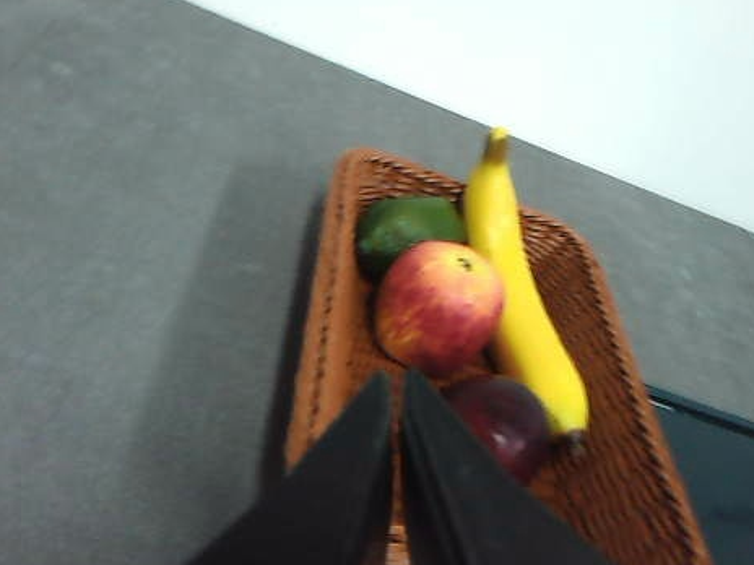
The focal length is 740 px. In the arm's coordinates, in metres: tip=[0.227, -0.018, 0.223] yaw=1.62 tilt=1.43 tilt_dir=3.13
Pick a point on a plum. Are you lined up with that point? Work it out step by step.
Plum: at (502, 424)
Spot straight below the gripper: below the image
Offset right in the image ~ 0.102 m
Offset up in the image ~ 0.149 m
Image right, in the arm's axes = (cos(yaw), sin(yaw)) = (cos(1.62), sin(1.62)) = (-0.049, 0.999)
Image up, in the arm's axes = (-sin(yaw), cos(yaw)) = (-0.999, -0.049)
Move = offset right * image right + offset up * image up = 0.102 * (-0.049, 0.999) + 0.149 * (-0.999, -0.049) = (-0.154, 0.095) m
Target = tip + move = (0.227, -0.018) + (-0.154, 0.095) = (0.073, 0.077) m
Length of the move = sqrt((-0.154)**2 + 0.095**2) = 0.181 m
Lined up (within 0.02 m)? 0.181 >= 0.02, so no
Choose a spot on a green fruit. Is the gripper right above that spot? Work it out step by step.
Green fruit: at (405, 229)
Spot straight below the gripper: below the image
Offset right in the image ~ 0.055 m
Offset up in the image ~ 0.287 m
Image right, in the arm's axes = (cos(yaw), sin(yaw)) = (cos(1.62), sin(1.62)) = (-0.049, 0.999)
Image up, in the arm's axes = (-sin(yaw), cos(yaw)) = (-0.999, -0.049)
Move = offset right * image right + offset up * image up = 0.055 * (-0.049, 0.999) + 0.287 * (-0.999, -0.049) = (-0.289, 0.041) m
Target = tip + move = (0.227, -0.018) + (-0.289, 0.041) = (-0.062, 0.023) m
Length of the move = sqrt((-0.289)**2 + 0.041**2) = 0.292 m
Lined up (within 0.02 m)? 0.292 >= 0.02, so no
